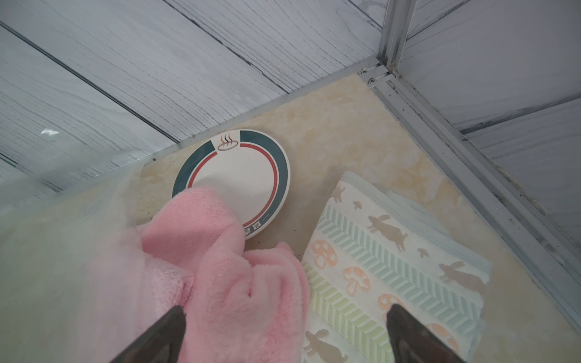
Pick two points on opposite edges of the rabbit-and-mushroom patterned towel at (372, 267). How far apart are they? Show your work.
True span ≈ 17.6 cm
Endpoints: (304, 267), (490, 268)
Span in pixels = √((490 - 304)² + (268 - 267)²) = 186 px
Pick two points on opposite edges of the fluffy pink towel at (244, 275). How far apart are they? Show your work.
True span ≈ 14.5 cm
Endpoints: (152, 275), (305, 275)
Span in pixels = 305 - 152 = 153 px
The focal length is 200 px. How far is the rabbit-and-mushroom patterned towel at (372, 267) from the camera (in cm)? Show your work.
Depth = focal length × true span / span in pixels = 200 × 17.6 / 186 = 18.9 cm
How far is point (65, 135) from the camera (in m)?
0.315
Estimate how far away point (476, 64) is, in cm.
27.2
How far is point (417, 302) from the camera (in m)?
0.185
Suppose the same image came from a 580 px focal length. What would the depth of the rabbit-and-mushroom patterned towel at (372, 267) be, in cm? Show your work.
Depth = focal length × true span / span in pixels = 580 × 17.6 / 186 = 54.9 cm
